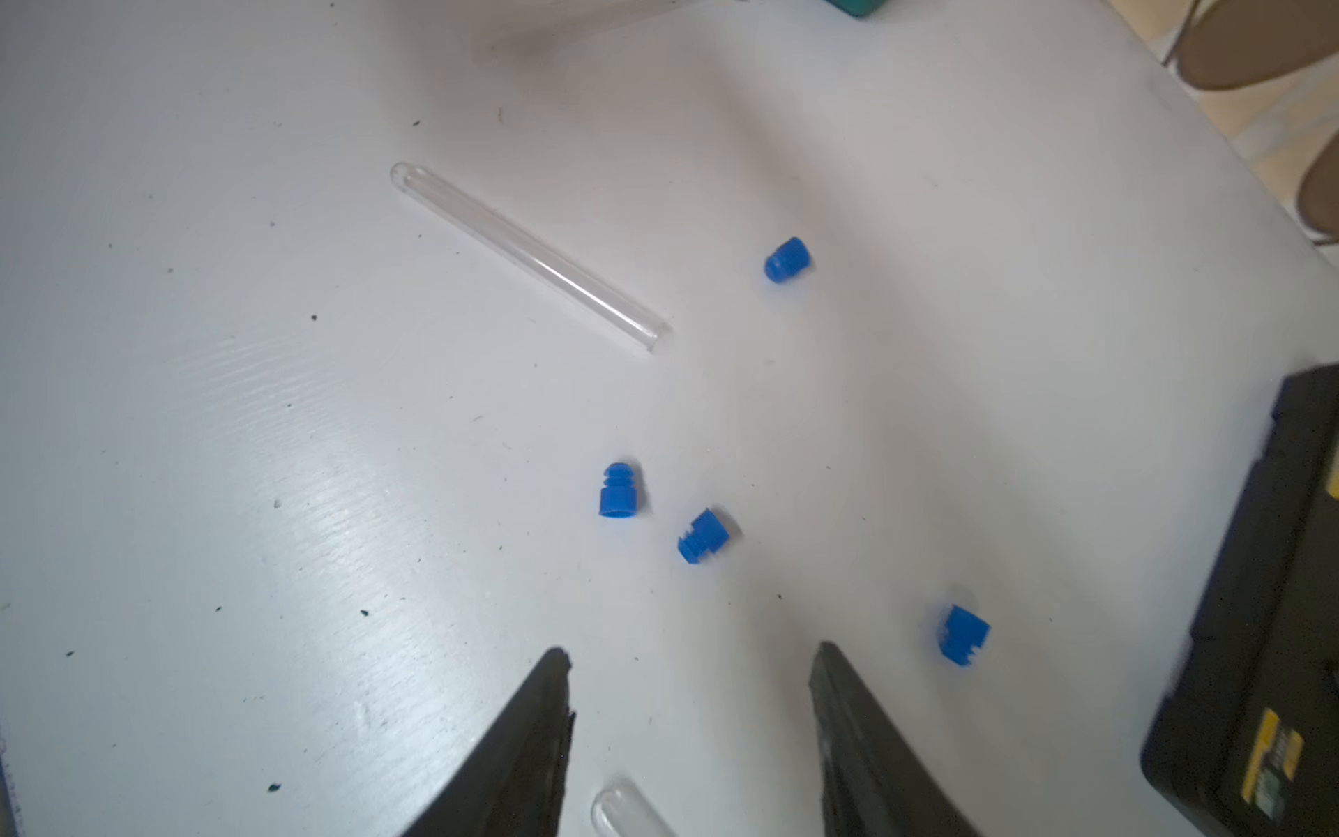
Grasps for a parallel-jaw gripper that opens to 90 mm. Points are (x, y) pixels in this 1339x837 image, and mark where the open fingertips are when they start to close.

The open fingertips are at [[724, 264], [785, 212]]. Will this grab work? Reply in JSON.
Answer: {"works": false, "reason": "misses"}

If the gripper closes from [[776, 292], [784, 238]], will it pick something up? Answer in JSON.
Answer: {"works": true}

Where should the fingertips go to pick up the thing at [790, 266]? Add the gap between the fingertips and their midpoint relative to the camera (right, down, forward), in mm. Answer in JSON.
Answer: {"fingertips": [[763, 241], [804, 295]], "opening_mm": 36, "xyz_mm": [57, -72, 256]}

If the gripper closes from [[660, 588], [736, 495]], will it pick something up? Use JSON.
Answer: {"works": true}

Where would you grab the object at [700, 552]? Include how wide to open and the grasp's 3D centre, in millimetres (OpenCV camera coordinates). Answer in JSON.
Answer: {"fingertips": [[670, 506], [727, 574]], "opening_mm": 38, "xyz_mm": [9, 55, 213]}

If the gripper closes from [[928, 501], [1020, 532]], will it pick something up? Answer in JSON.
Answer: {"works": false, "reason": "misses"}

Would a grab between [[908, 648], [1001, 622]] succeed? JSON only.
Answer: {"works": true}

